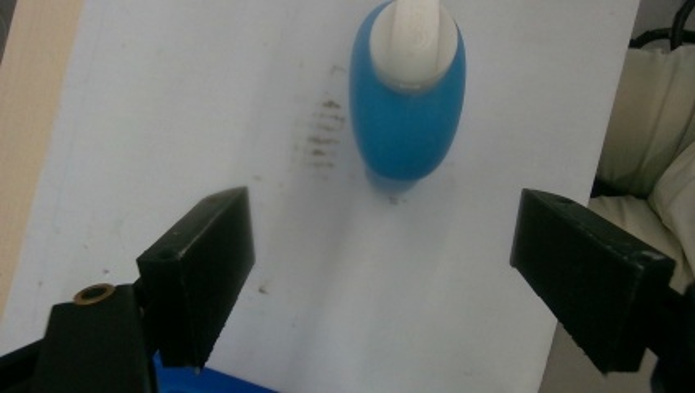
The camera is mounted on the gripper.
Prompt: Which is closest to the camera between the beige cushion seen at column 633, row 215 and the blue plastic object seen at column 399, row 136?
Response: the blue plastic object

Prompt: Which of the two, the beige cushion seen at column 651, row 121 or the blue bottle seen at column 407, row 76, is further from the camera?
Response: the beige cushion

